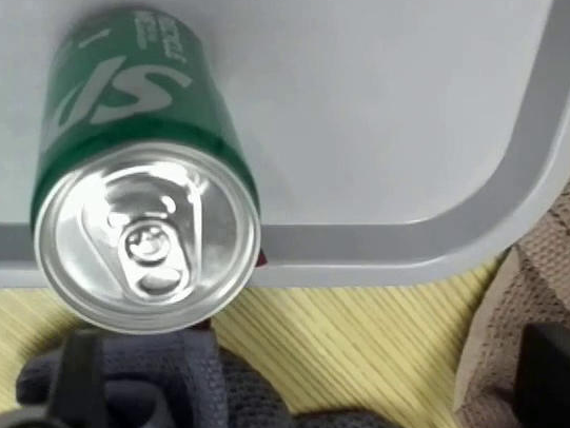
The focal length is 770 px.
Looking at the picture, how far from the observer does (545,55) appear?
0.955ft

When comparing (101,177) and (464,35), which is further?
(464,35)

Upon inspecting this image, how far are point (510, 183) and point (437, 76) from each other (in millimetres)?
53

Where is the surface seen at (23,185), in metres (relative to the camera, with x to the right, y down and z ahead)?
(-0.097, -0.011, 0.277)

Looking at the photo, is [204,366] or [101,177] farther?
[204,366]

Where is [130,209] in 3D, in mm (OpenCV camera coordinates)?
(-36, -1, 174)

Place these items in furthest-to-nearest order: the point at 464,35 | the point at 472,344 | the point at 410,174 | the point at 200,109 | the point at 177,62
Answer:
the point at 472,344 > the point at 410,174 > the point at 464,35 > the point at 177,62 > the point at 200,109

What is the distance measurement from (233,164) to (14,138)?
0.126 meters

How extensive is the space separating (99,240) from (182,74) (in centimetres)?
5.3

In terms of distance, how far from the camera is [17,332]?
0.312 metres

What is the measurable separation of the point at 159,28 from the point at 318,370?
0.184 m

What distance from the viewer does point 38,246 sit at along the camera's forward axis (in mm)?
174

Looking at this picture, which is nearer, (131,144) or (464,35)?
(131,144)

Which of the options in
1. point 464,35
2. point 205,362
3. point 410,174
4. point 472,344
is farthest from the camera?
point 472,344

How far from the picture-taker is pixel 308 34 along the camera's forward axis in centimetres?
27.2

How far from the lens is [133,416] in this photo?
0.977ft

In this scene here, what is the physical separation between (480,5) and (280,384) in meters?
0.179

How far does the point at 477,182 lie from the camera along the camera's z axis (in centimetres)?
31.6

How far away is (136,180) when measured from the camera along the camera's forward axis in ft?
0.563

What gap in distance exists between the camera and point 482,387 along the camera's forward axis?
1.195ft

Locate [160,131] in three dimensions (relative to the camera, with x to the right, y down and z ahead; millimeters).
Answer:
(-28, -18, 171)

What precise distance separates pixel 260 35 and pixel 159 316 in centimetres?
11.8

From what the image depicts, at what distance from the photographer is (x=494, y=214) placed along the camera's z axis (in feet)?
1.028
